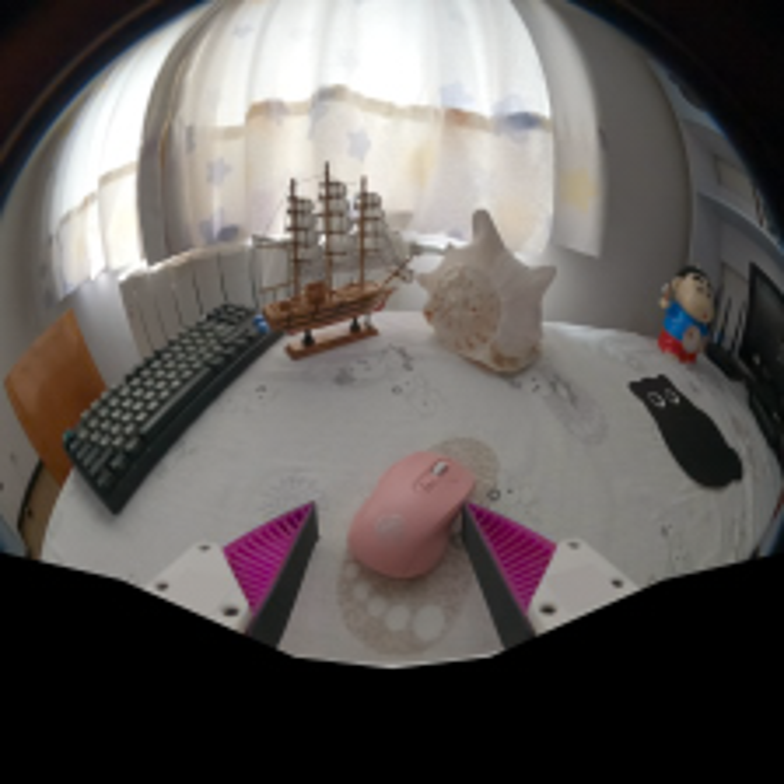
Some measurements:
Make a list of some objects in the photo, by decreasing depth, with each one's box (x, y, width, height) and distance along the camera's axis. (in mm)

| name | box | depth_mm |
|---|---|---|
| white radiator | [119, 242, 319, 115] | 613 |
| white conch shell | [416, 210, 140, 161] | 353 |
| wooden model ship | [262, 164, 151, 196] | 326 |

